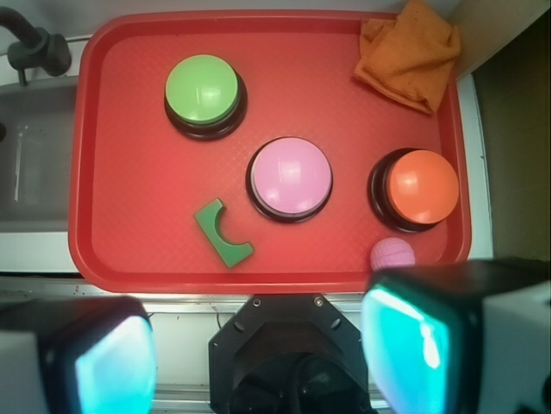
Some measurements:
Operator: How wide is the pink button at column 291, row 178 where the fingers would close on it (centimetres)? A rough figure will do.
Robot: 8 centimetres.
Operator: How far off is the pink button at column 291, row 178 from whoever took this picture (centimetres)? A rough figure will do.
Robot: 26 centimetres.
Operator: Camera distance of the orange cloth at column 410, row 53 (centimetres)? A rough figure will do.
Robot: 28 centimetres.
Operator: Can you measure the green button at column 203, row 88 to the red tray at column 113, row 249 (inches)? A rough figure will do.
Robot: 7 inches.
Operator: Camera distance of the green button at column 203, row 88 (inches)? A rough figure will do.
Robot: 10 inches.
